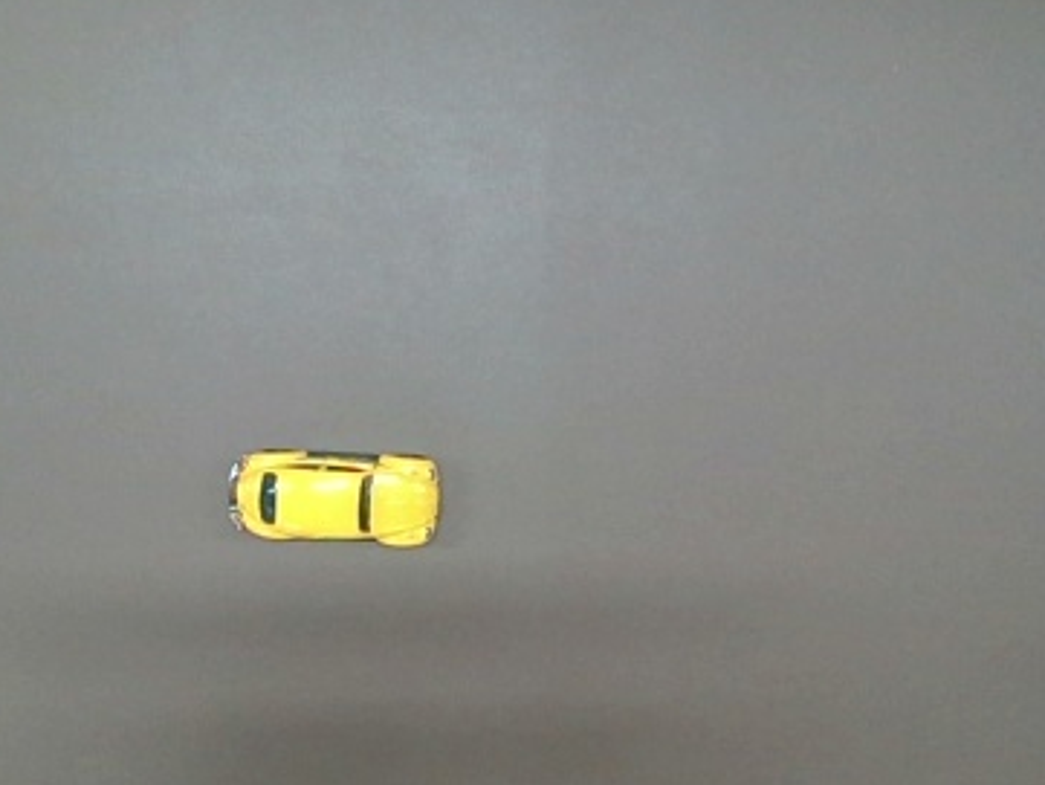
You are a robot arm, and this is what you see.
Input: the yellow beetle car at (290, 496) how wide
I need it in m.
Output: 0.044 m or so.
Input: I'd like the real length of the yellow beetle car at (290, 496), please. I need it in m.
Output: 0.109 m.
